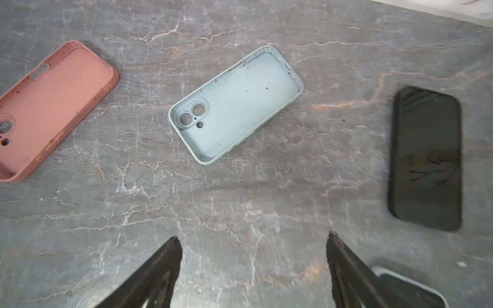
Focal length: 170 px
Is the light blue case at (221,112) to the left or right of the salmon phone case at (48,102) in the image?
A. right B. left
A
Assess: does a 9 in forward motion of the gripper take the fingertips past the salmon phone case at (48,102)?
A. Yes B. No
A
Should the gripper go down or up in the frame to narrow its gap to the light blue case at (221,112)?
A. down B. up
B
